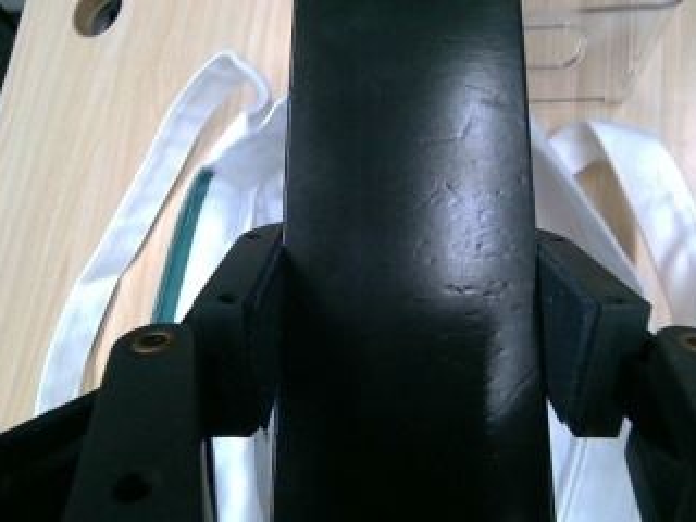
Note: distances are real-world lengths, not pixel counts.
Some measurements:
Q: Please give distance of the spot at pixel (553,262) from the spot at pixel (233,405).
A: 6.3 centimetres
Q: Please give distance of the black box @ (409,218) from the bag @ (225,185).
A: 14.4 centimetres
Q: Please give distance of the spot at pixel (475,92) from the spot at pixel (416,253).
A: 3.7 centimetres
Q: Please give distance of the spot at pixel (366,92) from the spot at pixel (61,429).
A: 8.1 centimetres
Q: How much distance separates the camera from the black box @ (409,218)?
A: 9.5 centimetres
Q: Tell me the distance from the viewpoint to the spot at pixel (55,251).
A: 35.7 centimetres
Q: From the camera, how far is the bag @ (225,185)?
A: 21.9 centimetres
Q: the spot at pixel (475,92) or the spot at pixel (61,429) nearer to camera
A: the spot at pixel (61,429)
